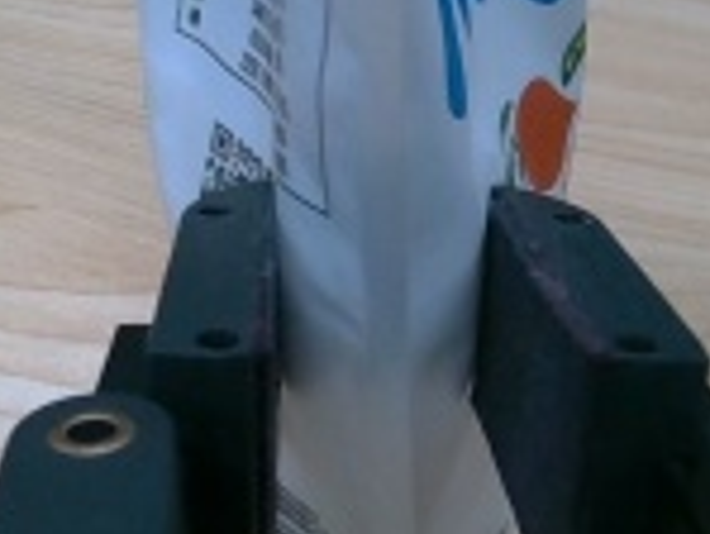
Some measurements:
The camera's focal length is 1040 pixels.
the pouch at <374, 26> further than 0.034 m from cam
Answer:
yes
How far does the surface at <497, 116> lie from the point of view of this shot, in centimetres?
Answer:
It's about 9.8 cm away.
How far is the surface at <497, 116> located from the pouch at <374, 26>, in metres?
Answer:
They're about 0.019 m apart.
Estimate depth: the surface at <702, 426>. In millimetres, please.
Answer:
74 mm or so.
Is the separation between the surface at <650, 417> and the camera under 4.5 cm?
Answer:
no
